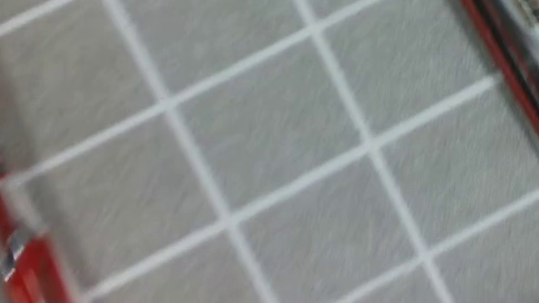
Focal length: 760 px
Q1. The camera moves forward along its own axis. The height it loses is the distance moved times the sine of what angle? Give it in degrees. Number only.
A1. 80

